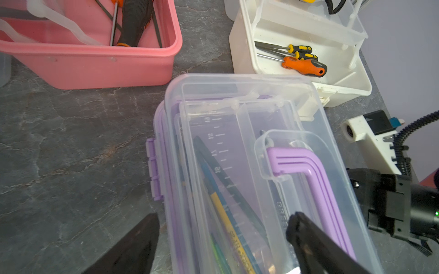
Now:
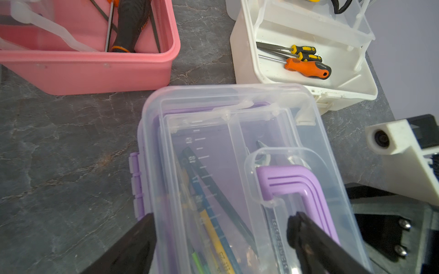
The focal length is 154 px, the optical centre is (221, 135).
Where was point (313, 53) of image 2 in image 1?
[309, 52]
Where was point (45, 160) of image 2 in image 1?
[52, 151]
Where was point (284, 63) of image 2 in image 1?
[281, 61]
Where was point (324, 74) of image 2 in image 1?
[320, 72]
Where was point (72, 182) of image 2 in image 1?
[78, 172]
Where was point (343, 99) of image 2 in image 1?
[338, 94]
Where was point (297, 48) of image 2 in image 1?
[294, 47]
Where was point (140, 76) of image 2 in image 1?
[144, 71]
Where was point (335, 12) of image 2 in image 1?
[330, 13]
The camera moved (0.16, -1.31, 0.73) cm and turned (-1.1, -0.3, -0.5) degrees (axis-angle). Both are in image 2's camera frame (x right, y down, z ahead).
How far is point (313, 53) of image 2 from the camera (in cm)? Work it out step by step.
Same point in image 1: (309, 52)
Lens distortion: small, but non-square pixels can throw off triangulation
Estimated depth ≈ 35.1 cm
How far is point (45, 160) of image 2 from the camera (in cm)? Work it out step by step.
Same point in image 1: (52, 151)
Lens distortion: small
Without the rotation = (52, 151) rotated by (1.1, 0.3, 0.5) degrees = (54, 146)
Parallax in y = 146 - 160 = -14 px
Pixels from centre = 146 - 135 = 11 px
Depth = (focal length * move down - pixels from centre * move ahead) / parallax = (154 * (-1.31) - 11 * 0.73) / (-14) = (-201.74 - 8.03) / (-14) = -209.77 / (-14) = 15.0 cm
